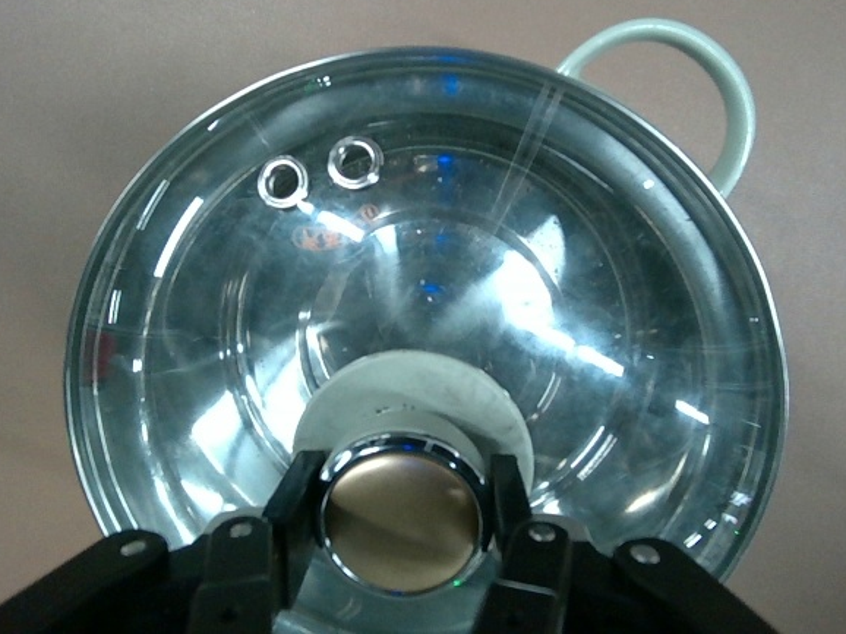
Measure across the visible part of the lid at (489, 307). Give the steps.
Actual size: about 22.2 cm
Edges: (81, 286), (776, 322)
Apparent size = sqrt((776 - 81)^2 + (322 - 286)^2) = 696 px
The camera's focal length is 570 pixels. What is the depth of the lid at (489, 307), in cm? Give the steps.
Distance = focal length * actual size / apparent size = 570 * 22.2 / 696 = 18.2 cm
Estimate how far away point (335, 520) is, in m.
0.138
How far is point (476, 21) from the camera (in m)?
0.288
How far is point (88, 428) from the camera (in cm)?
19.1
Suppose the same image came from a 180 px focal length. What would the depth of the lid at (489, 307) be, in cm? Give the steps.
Distance = focal length * actual size / apparent size = 180 * 22.2 / 696 = 5.7 cm
